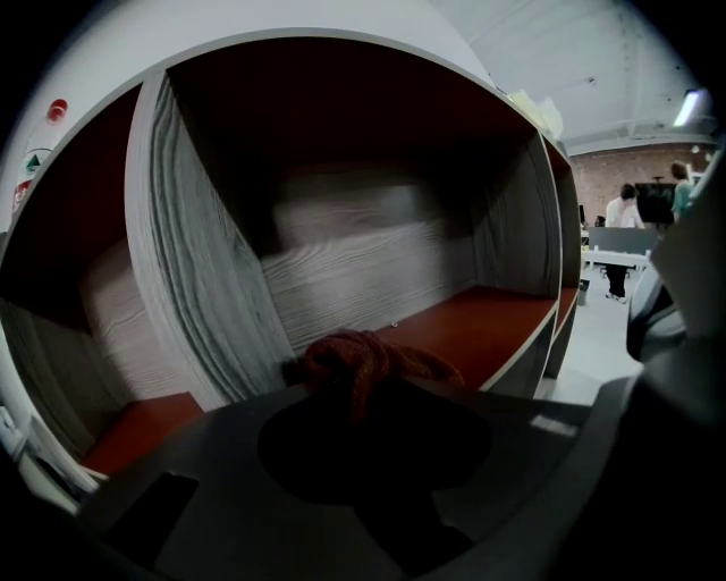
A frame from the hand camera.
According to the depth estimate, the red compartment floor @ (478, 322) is 0.166 m from the camera.
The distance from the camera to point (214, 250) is 0.069 m.
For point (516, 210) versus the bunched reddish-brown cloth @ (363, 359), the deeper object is point (516, 210).
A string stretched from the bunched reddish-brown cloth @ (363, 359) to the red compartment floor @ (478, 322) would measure 0.141 m.
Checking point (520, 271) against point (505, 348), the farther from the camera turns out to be point (520, 271).
